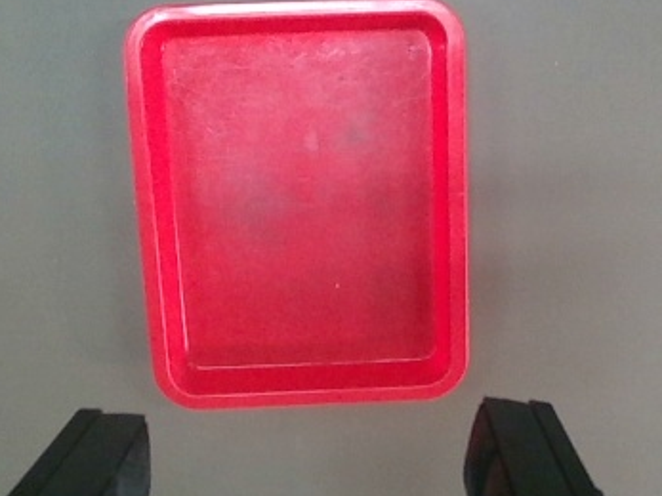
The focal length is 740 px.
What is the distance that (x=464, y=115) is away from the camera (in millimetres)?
573

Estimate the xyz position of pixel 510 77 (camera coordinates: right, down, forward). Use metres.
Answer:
(0.147, -0.140, 0.592)

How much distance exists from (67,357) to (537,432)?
20.30 inches

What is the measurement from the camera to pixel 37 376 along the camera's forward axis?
2.202ft

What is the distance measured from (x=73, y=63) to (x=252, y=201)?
0.184 metres

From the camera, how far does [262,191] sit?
620mm

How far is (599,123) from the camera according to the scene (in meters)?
0.600

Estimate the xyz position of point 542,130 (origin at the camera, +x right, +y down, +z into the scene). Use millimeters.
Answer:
(177, -98, 603)

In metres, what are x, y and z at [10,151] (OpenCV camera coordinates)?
(-0.267, -0.081, 0.620)

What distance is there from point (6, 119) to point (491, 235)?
1.366ft

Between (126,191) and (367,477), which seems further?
(367,477)

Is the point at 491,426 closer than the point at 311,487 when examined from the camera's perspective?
Yes

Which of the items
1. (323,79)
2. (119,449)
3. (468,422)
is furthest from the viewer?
(468,422)

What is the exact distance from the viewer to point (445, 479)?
68.8cm

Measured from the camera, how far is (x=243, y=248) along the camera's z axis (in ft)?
2.077

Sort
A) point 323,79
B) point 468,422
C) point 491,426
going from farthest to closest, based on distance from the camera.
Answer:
point 468,422 → point 323,79 → point 491,426

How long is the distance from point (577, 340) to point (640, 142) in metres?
0.181

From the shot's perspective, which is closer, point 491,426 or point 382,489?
point 491,426

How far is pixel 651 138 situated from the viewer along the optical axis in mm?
602

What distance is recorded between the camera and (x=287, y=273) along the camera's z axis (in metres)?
0.638

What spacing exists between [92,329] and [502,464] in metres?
0.500

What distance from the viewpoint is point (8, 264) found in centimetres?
64.5

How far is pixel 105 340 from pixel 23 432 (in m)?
0.117
